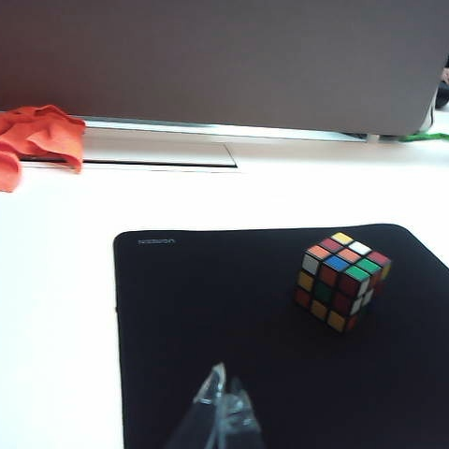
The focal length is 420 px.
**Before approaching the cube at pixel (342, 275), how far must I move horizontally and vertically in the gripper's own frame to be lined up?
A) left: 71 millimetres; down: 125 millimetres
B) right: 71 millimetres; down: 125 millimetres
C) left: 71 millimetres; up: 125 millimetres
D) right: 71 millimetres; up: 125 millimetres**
B)

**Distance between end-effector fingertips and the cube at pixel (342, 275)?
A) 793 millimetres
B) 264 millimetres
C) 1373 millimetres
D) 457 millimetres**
B)

